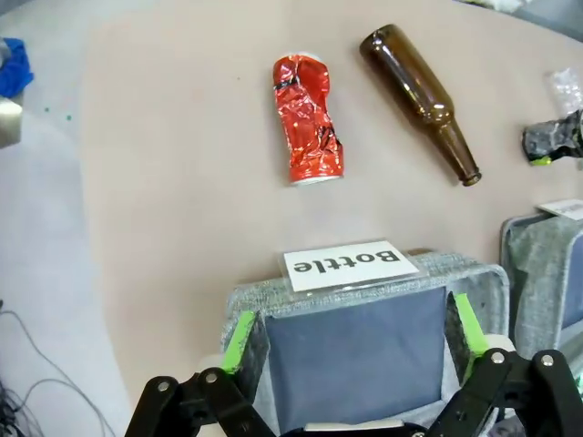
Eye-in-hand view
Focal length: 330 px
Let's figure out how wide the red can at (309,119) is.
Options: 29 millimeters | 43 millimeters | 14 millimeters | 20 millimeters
43 millimeters
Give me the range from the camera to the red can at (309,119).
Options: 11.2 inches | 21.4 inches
11.2 inches
